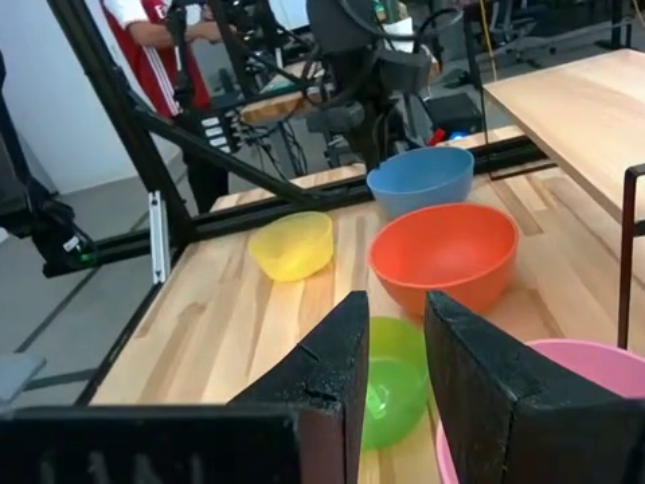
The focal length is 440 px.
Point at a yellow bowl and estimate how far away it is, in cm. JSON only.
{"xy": [292, 242], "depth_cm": 63.2}
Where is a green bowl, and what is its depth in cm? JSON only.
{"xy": [397, 394], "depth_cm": 38.0}
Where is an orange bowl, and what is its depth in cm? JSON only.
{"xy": [444, 249], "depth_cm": 50.3}
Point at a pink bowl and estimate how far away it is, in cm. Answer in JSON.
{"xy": [624, 371], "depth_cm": 27.2}
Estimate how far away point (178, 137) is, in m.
0.666
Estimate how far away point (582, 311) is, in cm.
40.6
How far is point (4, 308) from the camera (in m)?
2.642
